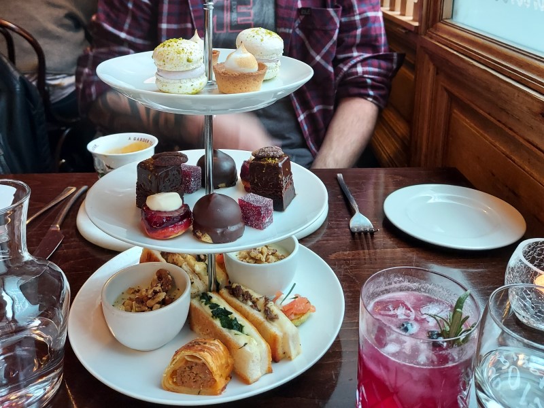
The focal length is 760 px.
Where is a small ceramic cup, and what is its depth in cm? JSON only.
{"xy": [145, 321], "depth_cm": 57.7}
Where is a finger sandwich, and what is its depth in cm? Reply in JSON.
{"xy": [231, 335], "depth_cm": 58.0}
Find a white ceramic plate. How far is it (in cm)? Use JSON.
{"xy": [122, 245], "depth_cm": 75.7}
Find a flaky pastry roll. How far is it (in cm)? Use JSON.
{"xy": [199, 368], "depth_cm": 55.5}
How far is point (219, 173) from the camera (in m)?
0.655
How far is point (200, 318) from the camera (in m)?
0.608
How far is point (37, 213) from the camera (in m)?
0.820
